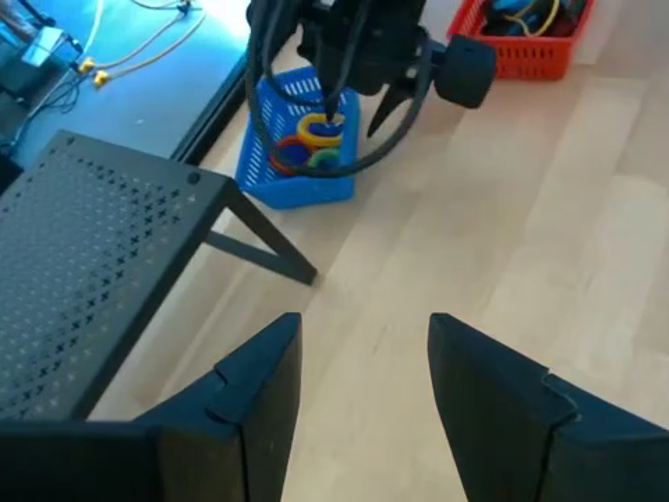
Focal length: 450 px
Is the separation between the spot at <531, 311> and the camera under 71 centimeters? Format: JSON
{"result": true}

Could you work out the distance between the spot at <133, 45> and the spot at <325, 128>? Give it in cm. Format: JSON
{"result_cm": 276.6}

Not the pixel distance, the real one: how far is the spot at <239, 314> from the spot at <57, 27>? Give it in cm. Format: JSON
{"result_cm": 367.8}

